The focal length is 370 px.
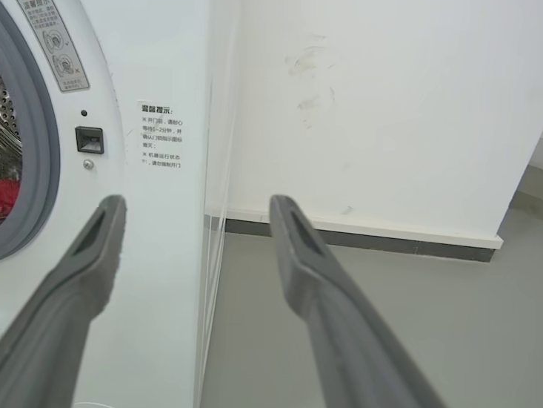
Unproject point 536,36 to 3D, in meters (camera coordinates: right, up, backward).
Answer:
(0.515, 0.330, -0.799)

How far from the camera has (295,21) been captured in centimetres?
77.5

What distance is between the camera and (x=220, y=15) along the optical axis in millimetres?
240

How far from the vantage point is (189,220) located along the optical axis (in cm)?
29.1

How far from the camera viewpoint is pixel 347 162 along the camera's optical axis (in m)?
0.927

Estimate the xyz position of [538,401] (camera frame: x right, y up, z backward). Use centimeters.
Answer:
(44.1, -33.0, -70.5)

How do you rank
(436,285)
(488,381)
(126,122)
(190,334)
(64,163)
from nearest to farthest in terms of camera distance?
(126,122), (64,163), (190,334), (488,381), (436,285)

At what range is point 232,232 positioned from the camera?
1019 mm

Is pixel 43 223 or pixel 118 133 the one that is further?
pixel 43 223

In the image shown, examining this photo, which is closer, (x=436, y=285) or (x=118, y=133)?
(x=118, y=133)

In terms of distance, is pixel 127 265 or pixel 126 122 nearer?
pixel 126 122

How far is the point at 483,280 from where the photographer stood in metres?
0.984

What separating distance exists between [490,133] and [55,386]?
39.29 inches

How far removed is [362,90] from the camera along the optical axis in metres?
0.849

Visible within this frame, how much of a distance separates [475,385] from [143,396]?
585 mm

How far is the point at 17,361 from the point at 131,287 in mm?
290

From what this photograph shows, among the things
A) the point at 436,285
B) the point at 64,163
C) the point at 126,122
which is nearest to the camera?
the point at 126,122

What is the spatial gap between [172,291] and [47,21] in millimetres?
246

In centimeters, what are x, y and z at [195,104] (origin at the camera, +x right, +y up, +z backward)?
(-5.2, 6.8, -24.4)

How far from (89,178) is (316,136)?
2.213ft

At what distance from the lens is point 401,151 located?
2.998 ft

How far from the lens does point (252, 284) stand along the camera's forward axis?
85.9 cm

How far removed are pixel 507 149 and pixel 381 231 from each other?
32.0cm
